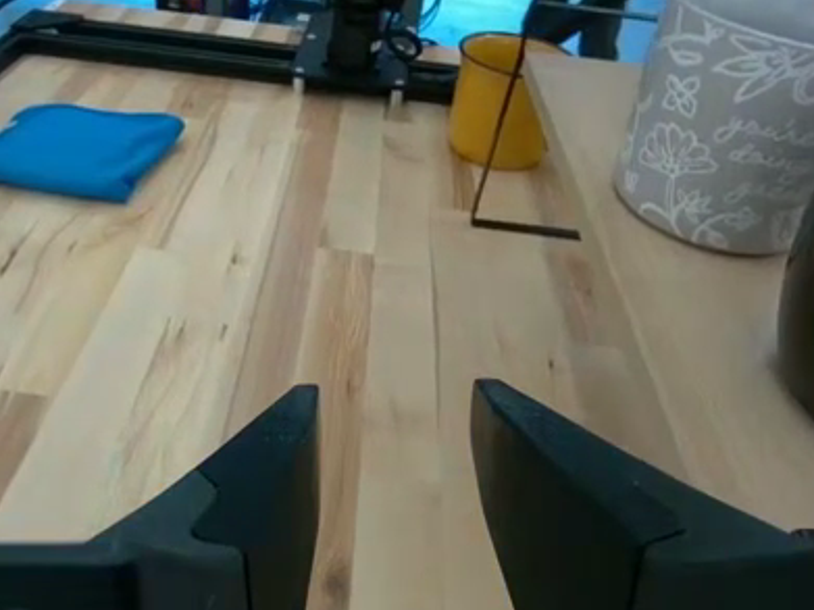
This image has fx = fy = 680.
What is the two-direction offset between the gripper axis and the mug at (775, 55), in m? You'd move 0.15 m right and 0.05 m up.
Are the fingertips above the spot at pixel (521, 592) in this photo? Yes.
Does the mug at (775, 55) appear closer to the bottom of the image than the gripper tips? No.
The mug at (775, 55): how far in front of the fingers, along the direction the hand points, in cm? About 16 cm along the axis.
